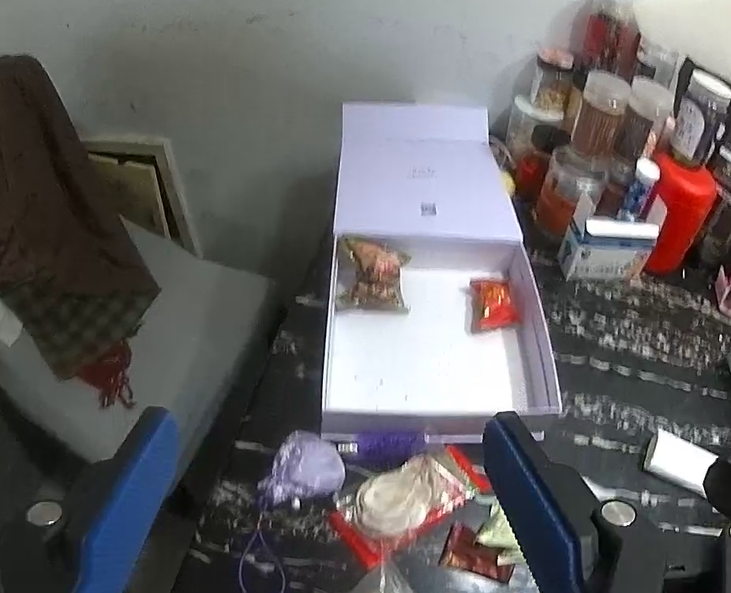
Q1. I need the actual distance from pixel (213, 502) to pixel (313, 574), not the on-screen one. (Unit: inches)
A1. 4.5 inches

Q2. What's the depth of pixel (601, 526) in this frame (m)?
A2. 0.075 meters

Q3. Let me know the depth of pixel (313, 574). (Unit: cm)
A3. 36.6 centimeters

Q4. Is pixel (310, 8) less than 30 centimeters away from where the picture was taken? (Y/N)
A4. N

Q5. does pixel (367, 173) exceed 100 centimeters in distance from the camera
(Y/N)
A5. N

